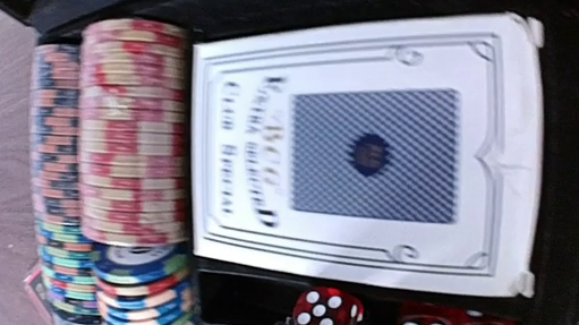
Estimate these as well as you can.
(1) What's the grasp width for the boxed card deck, in m? Just the number.
Solution: 0.061
(2) Distance of the boxed card deck at (372, 152) relative to the single die at (326, 311), in m? Just the number.
Solution: 0.045
